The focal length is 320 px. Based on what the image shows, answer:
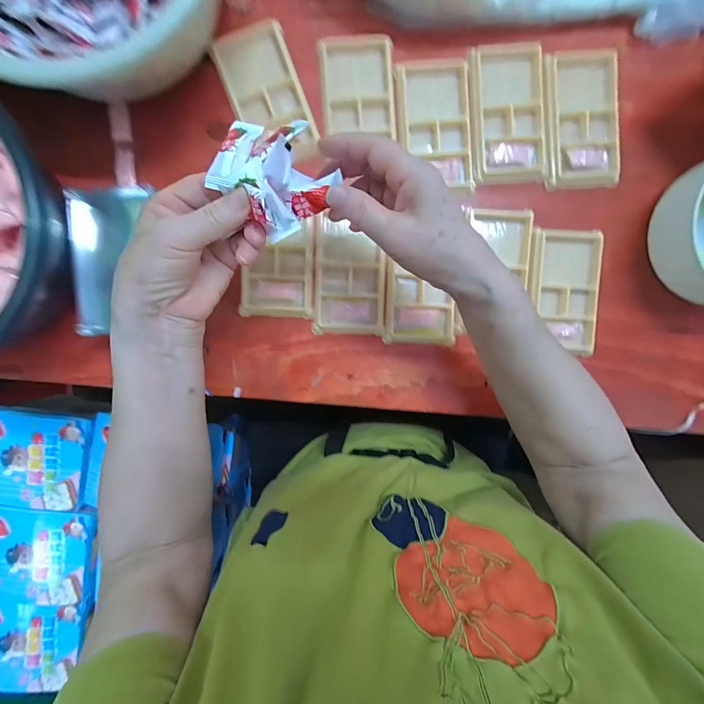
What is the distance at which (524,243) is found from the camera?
0.362 meters

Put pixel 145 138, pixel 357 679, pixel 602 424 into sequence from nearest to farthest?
pixel 357 679
pixel 602 424
pixel 145 138

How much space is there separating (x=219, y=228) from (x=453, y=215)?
0.157m

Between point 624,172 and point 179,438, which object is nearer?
point 179,438

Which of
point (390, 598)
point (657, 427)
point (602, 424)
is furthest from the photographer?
point (657, 427)

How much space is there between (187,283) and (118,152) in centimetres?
23.5

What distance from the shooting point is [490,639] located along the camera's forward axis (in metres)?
0.176

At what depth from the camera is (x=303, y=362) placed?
367 mm

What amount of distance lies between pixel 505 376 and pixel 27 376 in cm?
50.0

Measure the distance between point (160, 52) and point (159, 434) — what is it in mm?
325

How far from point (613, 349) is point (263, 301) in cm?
41.0

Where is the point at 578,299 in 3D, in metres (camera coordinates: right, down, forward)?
(0.264, -0.061, 0.378)

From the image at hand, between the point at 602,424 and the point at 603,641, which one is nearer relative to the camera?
the point at 603,641

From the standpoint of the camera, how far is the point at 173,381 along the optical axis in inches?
10.10

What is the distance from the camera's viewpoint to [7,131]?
0.252m

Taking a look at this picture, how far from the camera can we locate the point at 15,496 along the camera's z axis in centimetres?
50.0

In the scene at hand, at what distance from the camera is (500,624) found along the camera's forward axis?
18.2 centimetres

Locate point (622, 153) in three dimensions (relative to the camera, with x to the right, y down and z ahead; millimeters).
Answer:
(300, -220, 360)

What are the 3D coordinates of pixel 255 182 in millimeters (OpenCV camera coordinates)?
(-64, -111, 214)

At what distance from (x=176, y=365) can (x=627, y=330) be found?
1.559 feet

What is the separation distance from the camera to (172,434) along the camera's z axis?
0.864 ft

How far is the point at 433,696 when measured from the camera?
0.498ft

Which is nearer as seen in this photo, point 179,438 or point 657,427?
point 179,438
